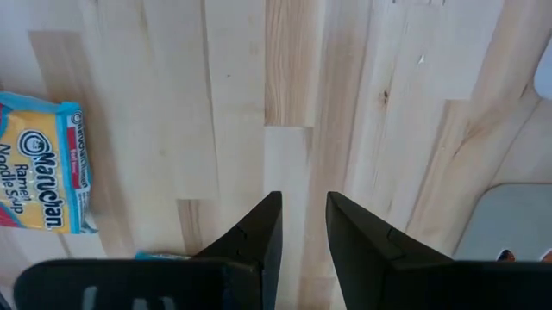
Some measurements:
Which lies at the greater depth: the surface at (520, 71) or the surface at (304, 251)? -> surface at (304, 251)
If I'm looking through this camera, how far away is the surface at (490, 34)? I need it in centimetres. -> 21.5
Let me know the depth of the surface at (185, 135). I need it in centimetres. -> 25.0
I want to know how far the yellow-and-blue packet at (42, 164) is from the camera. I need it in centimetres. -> 22.0
